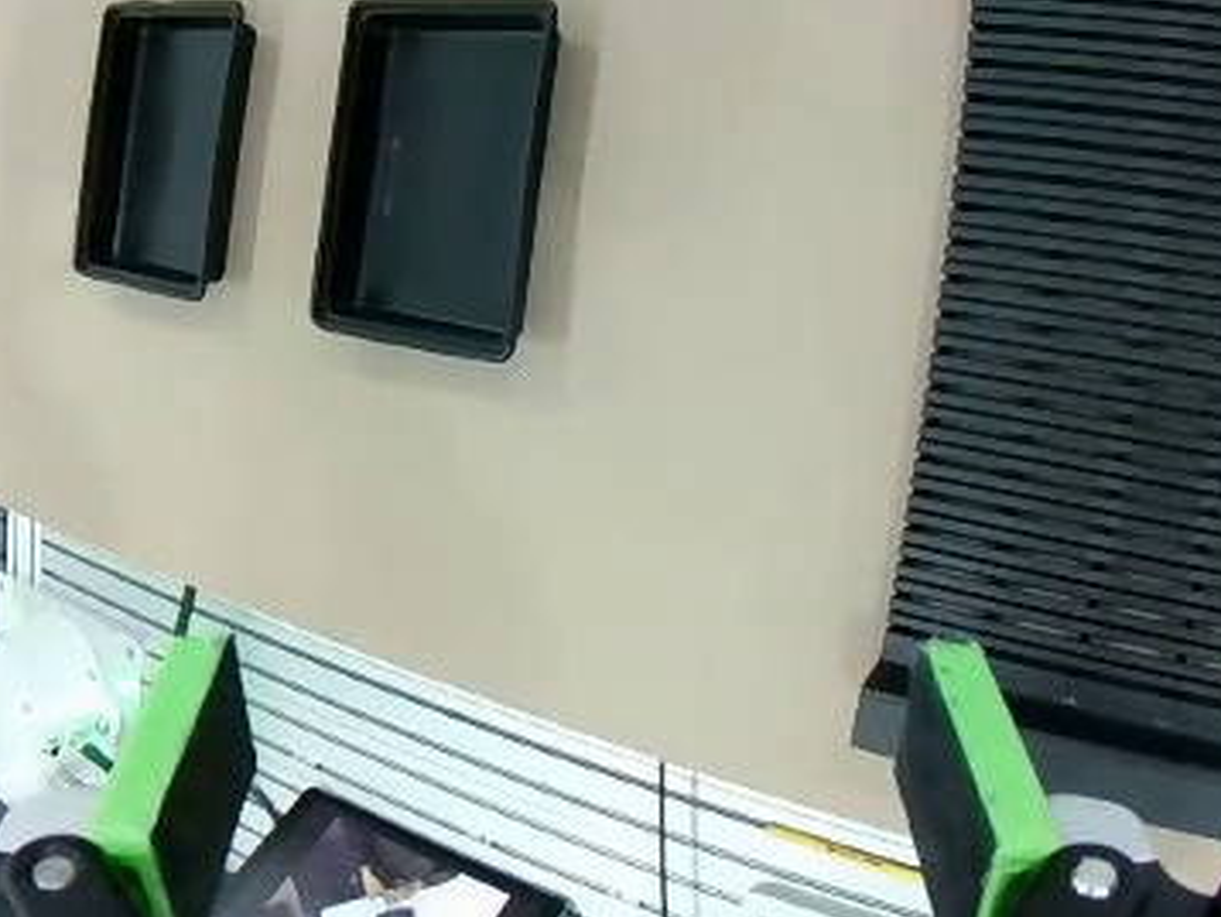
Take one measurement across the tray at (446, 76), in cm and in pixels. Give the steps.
Physical size ≈ 19.0 cm
Edges: (412, 347), (457, 0)
Size in pixels = √((457 - 412)² + (347 - 0)²) = 350 px
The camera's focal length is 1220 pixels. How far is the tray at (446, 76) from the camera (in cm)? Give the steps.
Distance from the camera = focal length · physical size / size in pixels = 1220 · 19.0 / 350 = 66.2 cm
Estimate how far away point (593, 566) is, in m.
0.634
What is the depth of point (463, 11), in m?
0.643
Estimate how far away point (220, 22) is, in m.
0.754
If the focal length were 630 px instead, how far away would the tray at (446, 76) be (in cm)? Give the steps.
Distance from the camera = focal length · physical size / size in pixels = 630 · 19.0 / 350 = 34.2 cm
